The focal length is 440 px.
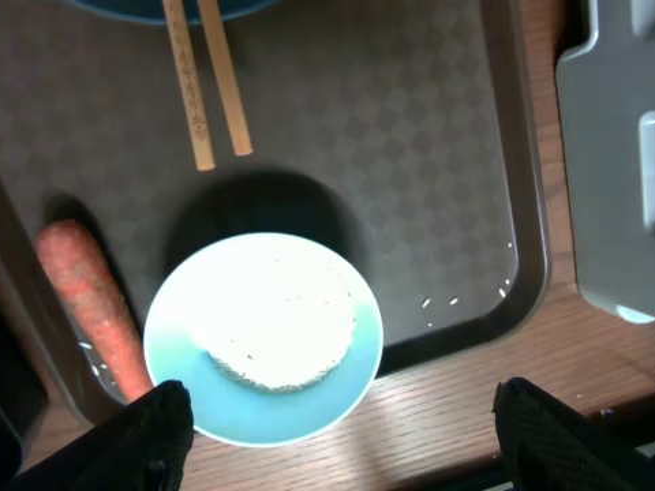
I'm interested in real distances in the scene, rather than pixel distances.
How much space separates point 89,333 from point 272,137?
0.473 ft

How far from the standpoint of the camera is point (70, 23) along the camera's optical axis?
0.220 m

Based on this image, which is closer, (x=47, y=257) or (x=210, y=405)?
(x=47, y=257)

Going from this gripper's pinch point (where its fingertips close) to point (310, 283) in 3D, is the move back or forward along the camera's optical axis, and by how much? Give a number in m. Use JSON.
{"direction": "forward", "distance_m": 0.157}

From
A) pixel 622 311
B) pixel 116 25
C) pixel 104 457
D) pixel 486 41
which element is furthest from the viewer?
pixel 622 311

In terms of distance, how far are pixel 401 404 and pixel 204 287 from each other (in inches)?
6.25

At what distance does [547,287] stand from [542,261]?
0.057 feet

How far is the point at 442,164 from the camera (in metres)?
0.259

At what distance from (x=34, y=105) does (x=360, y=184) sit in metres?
0.174

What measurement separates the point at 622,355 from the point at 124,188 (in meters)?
0.350

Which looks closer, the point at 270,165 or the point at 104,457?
the point at 104,457

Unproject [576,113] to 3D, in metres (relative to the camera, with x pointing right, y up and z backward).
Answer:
(0.142, 0.075, -0.247)

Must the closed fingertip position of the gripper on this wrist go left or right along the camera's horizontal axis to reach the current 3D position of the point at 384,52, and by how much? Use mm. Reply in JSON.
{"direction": "right", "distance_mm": 29}

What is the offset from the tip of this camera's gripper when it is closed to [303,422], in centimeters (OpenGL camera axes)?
(-1.5, -6.4, -15.1)

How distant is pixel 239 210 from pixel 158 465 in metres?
0.180

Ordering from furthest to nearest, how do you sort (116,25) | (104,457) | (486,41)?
(486,41), (116,25), (104,457)

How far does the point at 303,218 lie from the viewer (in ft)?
0.847

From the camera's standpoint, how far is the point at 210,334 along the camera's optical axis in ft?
0.847

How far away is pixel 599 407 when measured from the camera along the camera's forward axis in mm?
322

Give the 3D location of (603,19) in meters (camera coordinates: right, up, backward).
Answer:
(0.135, 0.111, -0.211)

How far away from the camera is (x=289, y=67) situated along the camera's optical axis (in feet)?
0.775

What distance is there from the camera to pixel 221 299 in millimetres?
252

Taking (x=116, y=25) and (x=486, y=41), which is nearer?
(x=116, y=25)

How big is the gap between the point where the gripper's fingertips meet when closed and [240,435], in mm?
165

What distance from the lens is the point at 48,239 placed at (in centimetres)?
22.2

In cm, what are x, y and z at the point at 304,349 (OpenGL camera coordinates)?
(-1.3, -6.2, -26.3)

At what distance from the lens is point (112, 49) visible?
0.225 meters
